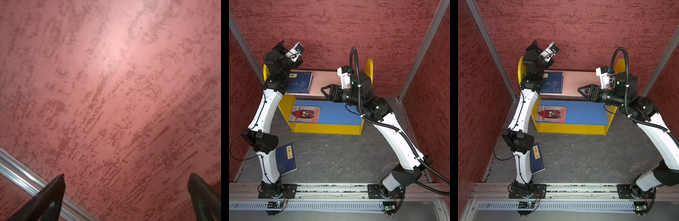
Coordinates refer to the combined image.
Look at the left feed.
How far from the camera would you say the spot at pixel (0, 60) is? 0.325m
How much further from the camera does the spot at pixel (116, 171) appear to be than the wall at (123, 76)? 0.085m
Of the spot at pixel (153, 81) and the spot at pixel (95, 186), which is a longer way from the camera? The spot at pixel (95, 186)
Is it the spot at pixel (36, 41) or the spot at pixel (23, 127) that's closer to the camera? The spot at pixel (36, 41)
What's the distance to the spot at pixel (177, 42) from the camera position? 0.210m
